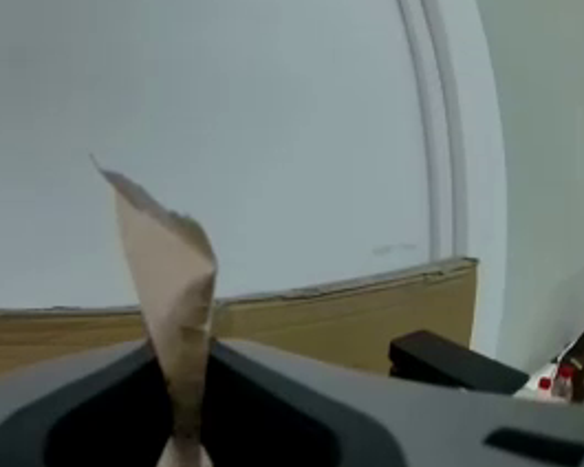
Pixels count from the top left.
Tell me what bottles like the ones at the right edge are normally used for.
They are normally used for holding and pouring liquids.
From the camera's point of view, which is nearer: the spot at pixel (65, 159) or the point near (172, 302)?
The nearer to the camera, of the spot at pixel (65, 159) and the point near (172, 302), is the point near (172, 302).
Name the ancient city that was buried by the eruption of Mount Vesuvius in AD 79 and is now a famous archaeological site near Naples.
The city is Pompeii.
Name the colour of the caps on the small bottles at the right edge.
The caps are red.
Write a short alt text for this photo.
A dark gripper holds up a torn, pinkish-beige strip in front of a cardboard panel and a pale surface.
